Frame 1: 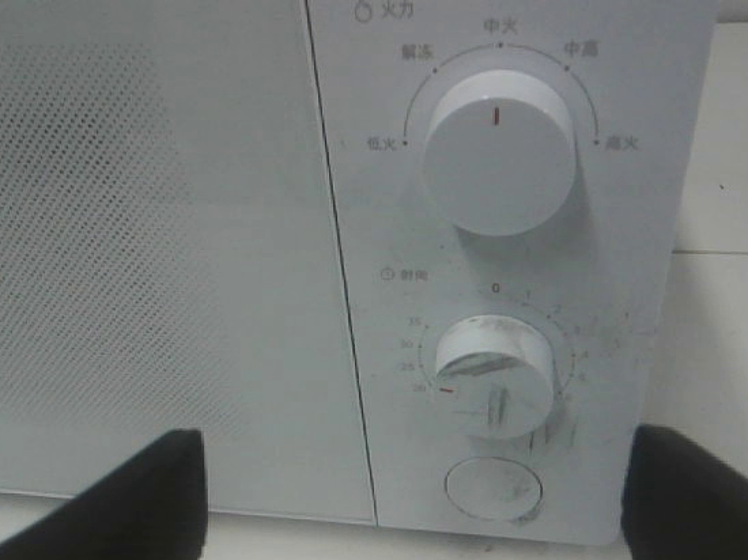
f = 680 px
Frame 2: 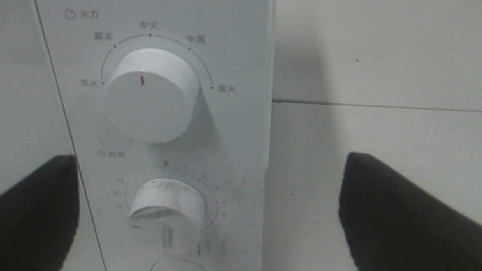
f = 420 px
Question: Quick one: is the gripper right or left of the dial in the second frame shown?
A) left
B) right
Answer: B

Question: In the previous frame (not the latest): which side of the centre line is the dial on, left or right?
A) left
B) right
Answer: B

